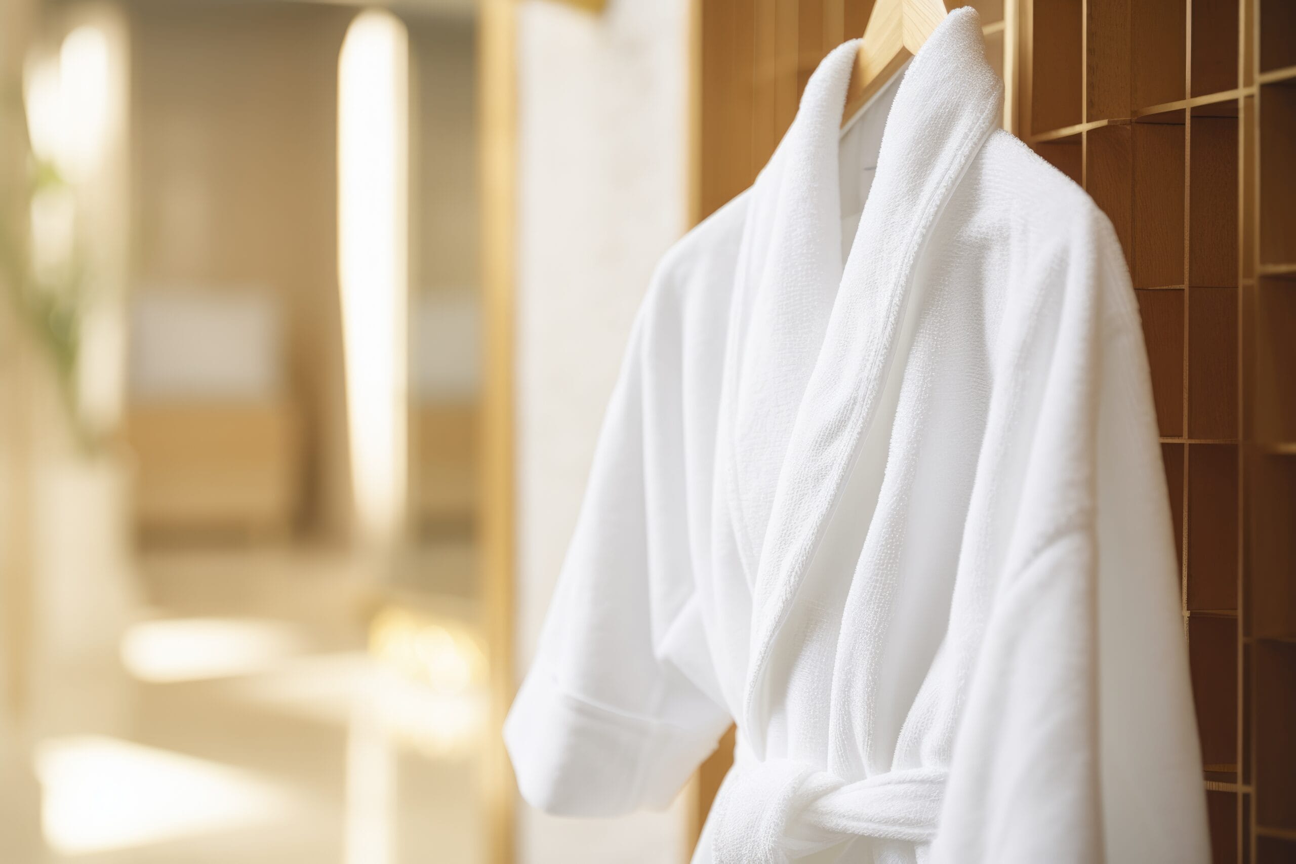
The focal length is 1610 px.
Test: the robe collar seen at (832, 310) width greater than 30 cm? nope
